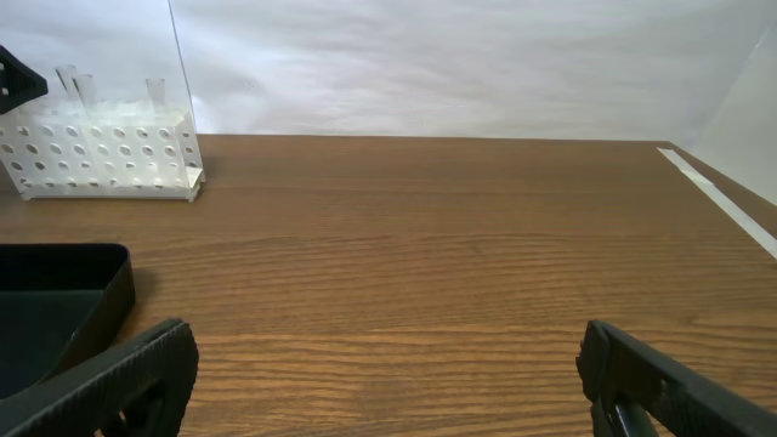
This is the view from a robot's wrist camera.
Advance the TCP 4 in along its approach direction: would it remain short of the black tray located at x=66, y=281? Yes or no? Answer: Yes
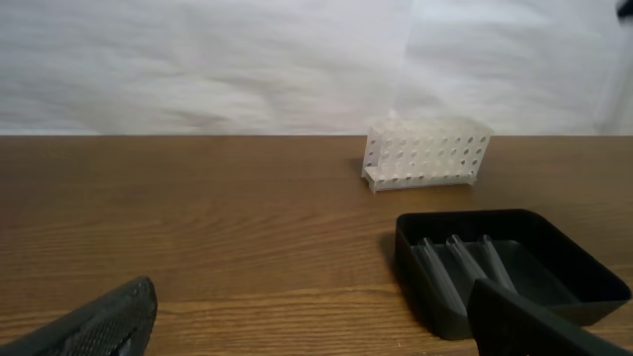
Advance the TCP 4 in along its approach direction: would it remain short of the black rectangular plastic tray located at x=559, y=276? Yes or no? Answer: Yes
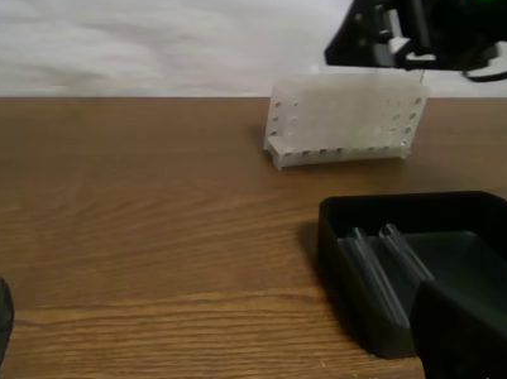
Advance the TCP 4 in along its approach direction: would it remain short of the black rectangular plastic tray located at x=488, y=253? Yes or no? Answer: Yes
